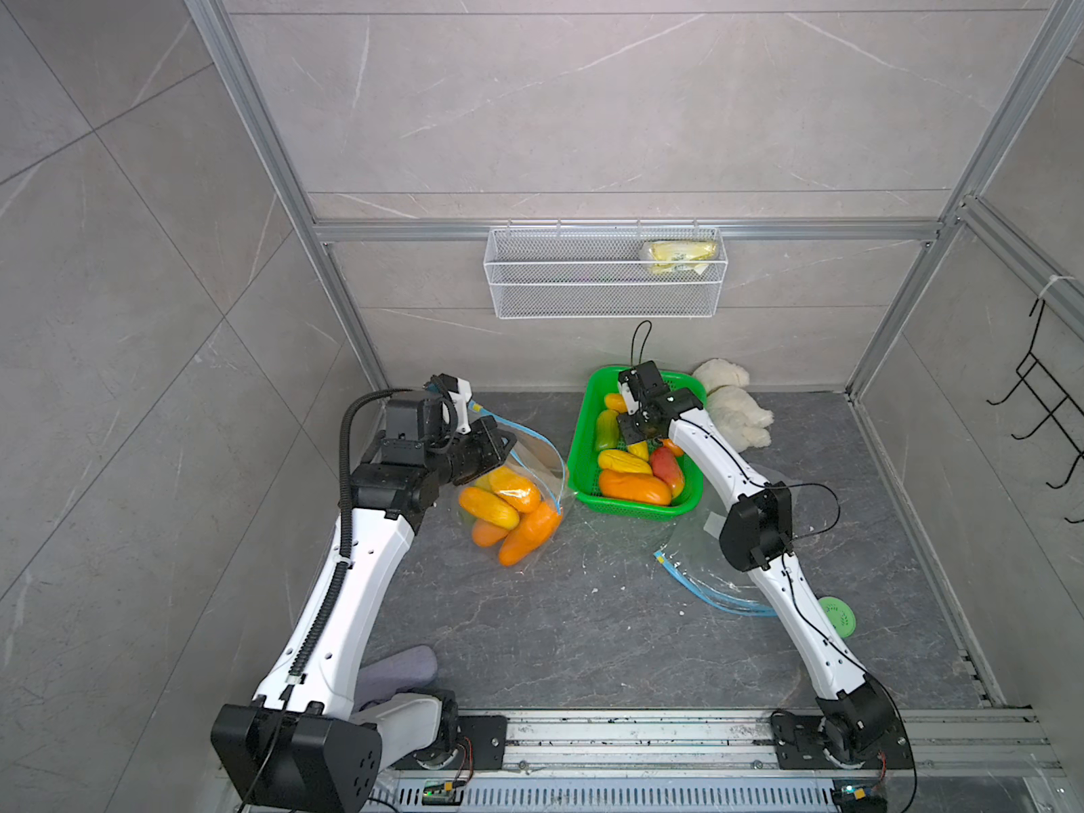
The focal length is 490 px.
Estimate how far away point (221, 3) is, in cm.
69.5
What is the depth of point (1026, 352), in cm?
77.7
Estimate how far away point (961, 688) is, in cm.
80.8
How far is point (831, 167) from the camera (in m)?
0.866
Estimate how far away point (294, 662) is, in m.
0.404
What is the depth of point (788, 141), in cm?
82.6
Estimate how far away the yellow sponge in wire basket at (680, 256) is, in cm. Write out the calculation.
True span ≈ 11.6 cm
Edges: (647, 256), (713, 256)
Span in pixels = 713 − 647 = 66 px
Depth = focal length × true span ÷ span in pixels = 490 × 11.6 ÷ 66 = 86.1 cm
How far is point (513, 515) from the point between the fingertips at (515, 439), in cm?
18.6
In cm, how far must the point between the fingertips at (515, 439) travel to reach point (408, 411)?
23.0
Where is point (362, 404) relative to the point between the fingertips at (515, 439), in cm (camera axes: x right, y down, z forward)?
-15.7, -4.4, -16.4
